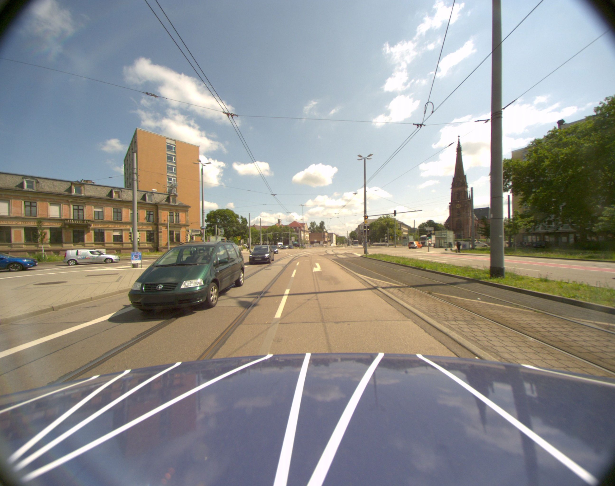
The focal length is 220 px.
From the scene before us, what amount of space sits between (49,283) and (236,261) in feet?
32.0

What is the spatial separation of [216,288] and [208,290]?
0.49m

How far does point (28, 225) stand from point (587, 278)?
6317cm

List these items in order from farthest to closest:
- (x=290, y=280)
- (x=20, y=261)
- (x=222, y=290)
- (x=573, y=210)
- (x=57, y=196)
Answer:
(x=57, y=196) → (x=573, y=210) → (x=20, y=261) → (x=290, y=280) → (x=222, y=290)

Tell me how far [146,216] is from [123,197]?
5.21 meters

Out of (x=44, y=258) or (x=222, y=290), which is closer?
(x=222, y=290)

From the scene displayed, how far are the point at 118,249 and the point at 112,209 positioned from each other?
7814 millimetres

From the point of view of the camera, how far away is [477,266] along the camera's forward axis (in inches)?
582

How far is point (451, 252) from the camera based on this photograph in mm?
34443

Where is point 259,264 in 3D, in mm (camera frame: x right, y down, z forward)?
(-4236, 1687, 18741)

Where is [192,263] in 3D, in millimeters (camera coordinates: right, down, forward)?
(-3692, 559, 6881)

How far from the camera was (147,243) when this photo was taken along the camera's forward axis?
45.7 metres

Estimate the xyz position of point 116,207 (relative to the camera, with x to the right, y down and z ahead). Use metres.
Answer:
(-37.61, -7.47, 42.36)

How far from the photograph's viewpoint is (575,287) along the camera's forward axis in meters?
6.84

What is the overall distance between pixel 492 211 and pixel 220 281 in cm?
973

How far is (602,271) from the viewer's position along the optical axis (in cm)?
1210

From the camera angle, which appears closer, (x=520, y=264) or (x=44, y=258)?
(x=520, y=264)

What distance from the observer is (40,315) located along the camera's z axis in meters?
5.55

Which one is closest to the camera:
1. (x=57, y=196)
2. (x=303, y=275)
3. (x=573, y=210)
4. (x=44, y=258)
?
(x=303, y=275)

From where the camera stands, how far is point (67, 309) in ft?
19.9

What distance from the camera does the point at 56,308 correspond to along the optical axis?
6109mm

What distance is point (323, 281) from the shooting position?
10109 mm

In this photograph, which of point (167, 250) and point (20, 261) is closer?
point (20, 261)
